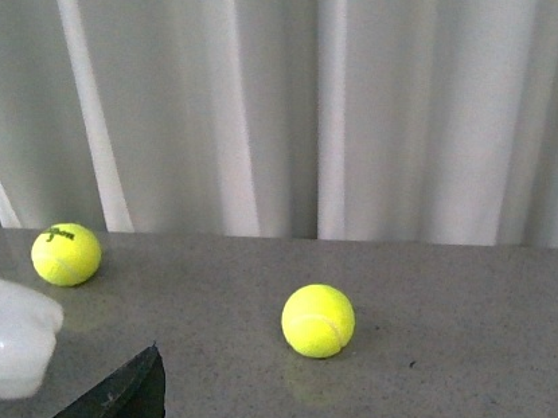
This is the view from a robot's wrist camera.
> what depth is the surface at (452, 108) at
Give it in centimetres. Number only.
61.2
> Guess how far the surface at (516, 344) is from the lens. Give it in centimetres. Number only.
49.5
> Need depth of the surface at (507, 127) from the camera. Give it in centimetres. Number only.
59.7
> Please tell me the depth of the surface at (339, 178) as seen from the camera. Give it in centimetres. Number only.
65.5
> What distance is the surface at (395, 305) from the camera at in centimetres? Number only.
56.3
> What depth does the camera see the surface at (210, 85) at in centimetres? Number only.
63.2
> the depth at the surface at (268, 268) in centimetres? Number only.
64.2
